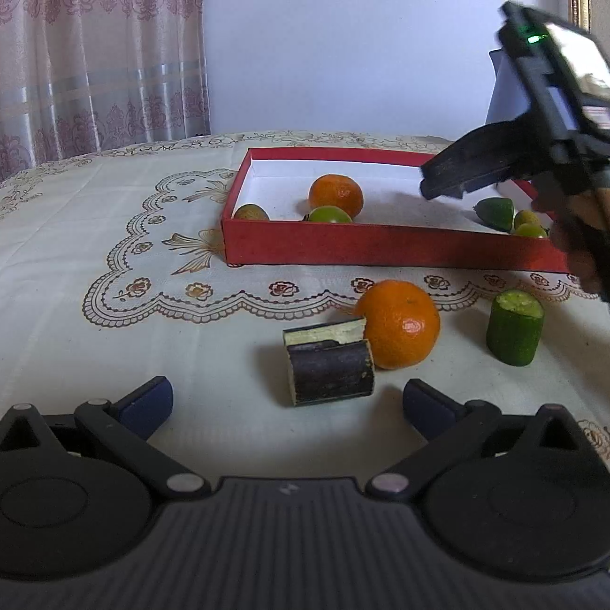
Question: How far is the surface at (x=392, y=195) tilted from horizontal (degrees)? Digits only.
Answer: 3

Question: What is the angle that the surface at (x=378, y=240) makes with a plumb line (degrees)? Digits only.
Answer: 6

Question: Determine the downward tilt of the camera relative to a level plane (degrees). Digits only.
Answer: 40

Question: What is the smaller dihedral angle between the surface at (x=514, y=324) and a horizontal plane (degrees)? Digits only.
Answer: 79

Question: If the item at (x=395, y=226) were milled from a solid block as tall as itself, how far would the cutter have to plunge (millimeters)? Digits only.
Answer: 30

